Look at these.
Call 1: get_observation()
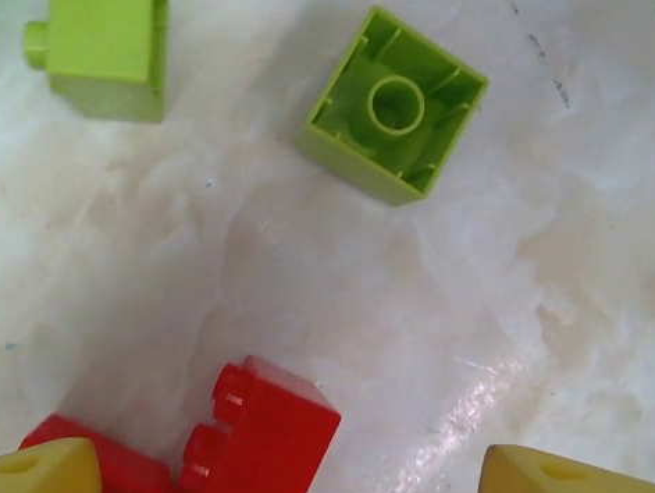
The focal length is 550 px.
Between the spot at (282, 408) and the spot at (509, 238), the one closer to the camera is the spot at (282, 408).
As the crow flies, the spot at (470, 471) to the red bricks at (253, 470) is 7.1 cm.
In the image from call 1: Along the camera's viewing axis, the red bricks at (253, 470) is 10.6 cm out.
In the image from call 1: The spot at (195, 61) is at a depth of 13.8 cm.
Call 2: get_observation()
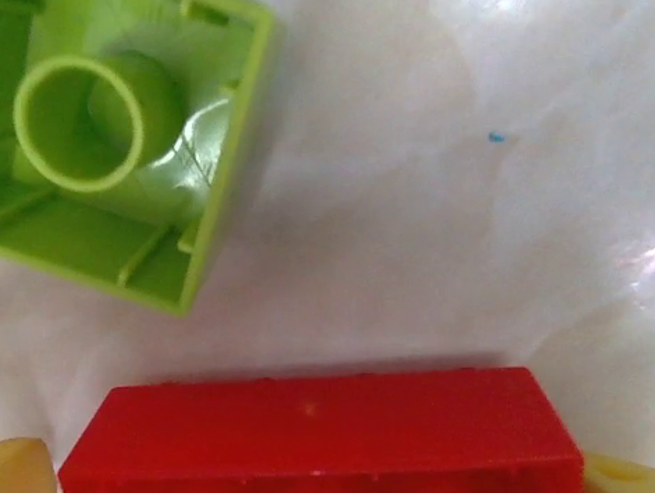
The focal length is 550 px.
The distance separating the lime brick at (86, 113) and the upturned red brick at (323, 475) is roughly 5.2 cm.
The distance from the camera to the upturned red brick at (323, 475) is 6.4 cm.
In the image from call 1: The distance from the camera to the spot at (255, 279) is 13.9 cm.
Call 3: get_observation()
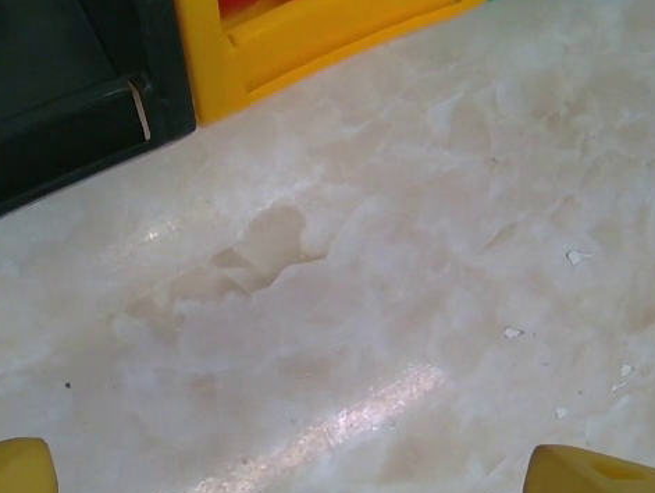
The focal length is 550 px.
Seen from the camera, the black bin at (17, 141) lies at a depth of 13.7 cm.
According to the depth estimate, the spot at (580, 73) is 27.4 cm from the camera.
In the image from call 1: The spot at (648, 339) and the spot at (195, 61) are 14.7 cm apart.
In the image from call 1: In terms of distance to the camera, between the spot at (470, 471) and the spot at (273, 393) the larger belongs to the spot at (470, 471).
